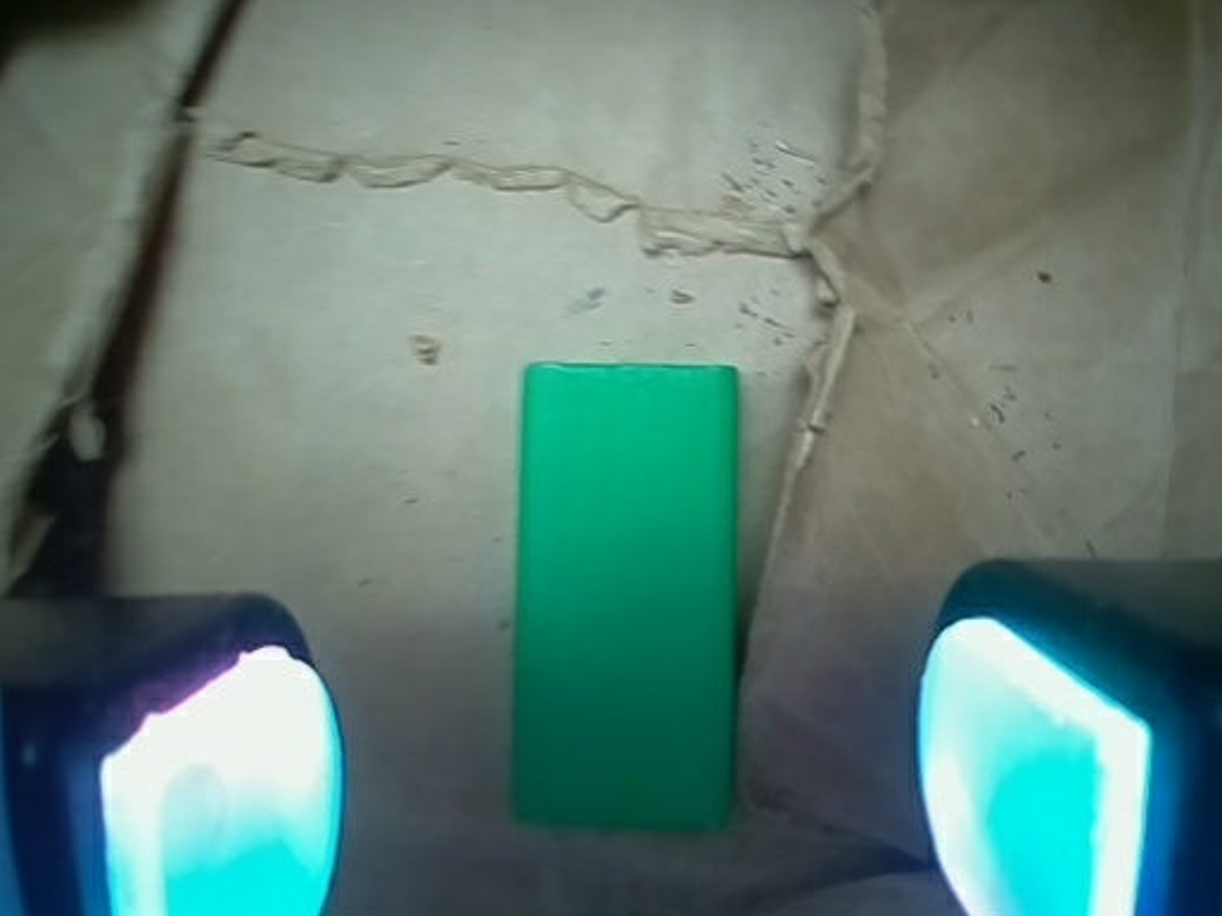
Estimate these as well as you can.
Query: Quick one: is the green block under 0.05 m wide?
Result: Yes.
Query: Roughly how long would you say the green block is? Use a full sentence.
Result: The overall length of the green block works out to 0.060 m.
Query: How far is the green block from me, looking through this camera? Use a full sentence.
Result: The estimated depth of the green block from the camera is 0.102 m.
